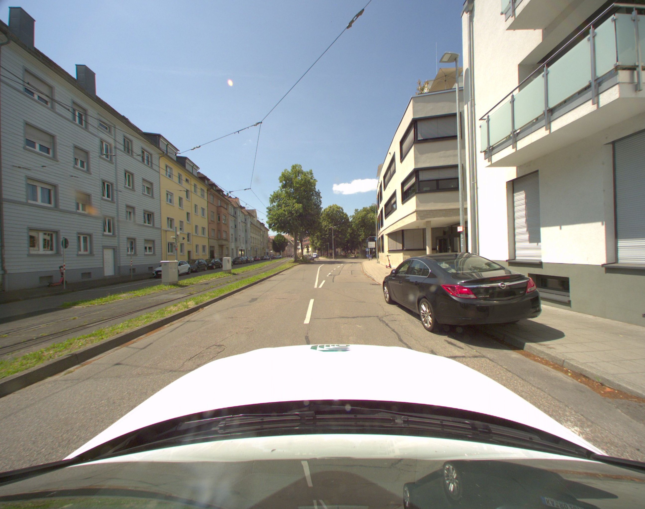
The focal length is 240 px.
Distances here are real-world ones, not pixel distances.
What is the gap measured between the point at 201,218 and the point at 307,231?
20549mm

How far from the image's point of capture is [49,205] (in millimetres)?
15218

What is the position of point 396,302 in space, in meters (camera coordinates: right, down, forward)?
(2.14, 1.52, 7.49)

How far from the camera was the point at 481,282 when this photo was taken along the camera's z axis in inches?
158

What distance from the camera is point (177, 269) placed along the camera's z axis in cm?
1392

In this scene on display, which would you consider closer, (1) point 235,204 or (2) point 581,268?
(2) point 581,268

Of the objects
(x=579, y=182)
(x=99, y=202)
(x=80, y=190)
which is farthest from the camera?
(x=99, y=202)

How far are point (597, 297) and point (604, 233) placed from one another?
130 cm

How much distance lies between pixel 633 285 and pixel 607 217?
1371 millimetres

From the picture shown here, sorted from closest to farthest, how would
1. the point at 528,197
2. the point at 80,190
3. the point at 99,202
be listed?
the point at 528,197
the point at 80,190
the point at 99,202

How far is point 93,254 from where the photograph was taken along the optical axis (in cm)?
1805

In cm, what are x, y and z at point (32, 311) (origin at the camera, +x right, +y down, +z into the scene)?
(-946, 185, 775)

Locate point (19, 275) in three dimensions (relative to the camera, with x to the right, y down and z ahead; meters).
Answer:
(-16.88, 1.19, 13.25)

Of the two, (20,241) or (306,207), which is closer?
(20,241)

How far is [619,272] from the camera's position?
180 inches

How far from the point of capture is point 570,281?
17.9 feet

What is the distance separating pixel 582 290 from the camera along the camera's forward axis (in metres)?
5.23

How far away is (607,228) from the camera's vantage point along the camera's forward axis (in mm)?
4827

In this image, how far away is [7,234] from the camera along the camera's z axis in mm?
12778

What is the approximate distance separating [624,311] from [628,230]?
1513mm

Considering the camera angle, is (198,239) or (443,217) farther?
(198,239)

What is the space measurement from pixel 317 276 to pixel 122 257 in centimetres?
1768

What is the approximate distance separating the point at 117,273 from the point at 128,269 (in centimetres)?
119
